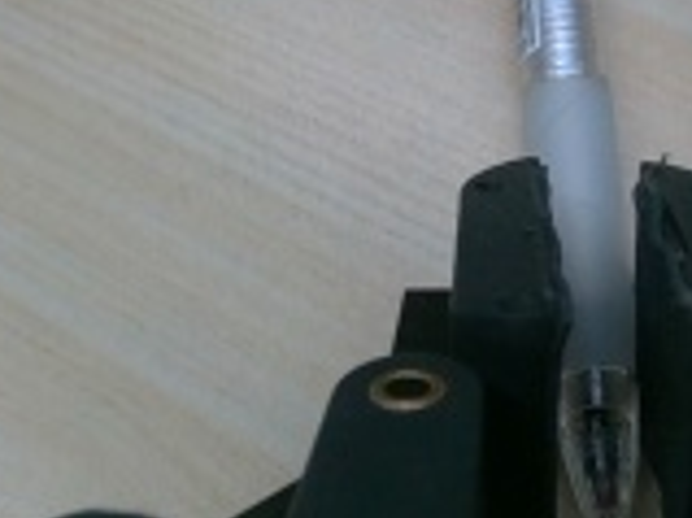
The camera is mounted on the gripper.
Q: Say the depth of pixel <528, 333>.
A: Roughly 72 mm from the viewpoint.
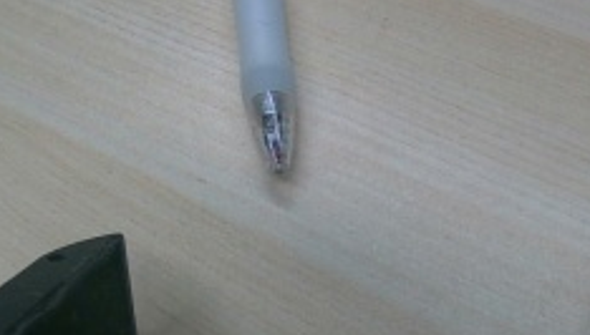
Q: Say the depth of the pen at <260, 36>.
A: Roughly 127 mm from the viewpoint.
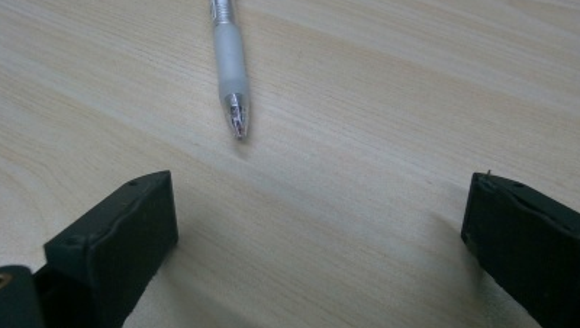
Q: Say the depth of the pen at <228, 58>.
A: Roughly 125 mm from the viewpoint.
